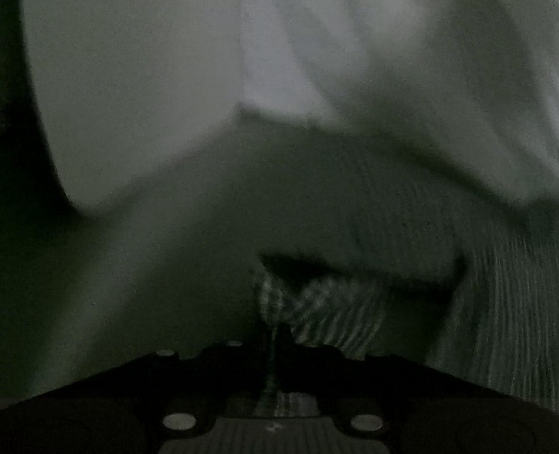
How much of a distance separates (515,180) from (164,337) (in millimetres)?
590

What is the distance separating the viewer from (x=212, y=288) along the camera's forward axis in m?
0.293

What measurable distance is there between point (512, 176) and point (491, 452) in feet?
1.905

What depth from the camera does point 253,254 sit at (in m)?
0.333

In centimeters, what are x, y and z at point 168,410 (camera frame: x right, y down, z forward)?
(-2.5, 4.1, 6.0)

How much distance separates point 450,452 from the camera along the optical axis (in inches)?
1.70

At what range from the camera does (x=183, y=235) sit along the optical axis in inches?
13.40

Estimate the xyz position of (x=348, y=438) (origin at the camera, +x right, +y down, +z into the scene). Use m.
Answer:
(0.014, 0.042, 0.053)

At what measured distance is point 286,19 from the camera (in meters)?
0.478

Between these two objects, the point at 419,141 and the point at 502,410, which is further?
the point at 419,141

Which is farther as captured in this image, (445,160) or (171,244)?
(445,160)

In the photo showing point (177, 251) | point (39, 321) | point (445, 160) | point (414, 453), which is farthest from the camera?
point (445, 160)

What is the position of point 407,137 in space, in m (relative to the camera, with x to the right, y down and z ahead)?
(0.235, -0.167, 0.538)

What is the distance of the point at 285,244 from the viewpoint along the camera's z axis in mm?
350

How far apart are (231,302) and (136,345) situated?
9.5cm

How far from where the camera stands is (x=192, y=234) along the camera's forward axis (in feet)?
1.128

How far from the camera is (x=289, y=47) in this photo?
0.511 metres

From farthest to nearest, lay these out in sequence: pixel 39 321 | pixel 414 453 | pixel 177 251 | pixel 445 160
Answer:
pixel 445 160 → pixel 177 251 → pixel 39 321 → pixel 414 453

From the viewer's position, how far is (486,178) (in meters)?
0.483

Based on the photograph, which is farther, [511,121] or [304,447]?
[511,121]

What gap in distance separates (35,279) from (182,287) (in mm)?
167

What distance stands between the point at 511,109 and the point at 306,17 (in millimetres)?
394

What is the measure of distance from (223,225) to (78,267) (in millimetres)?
171
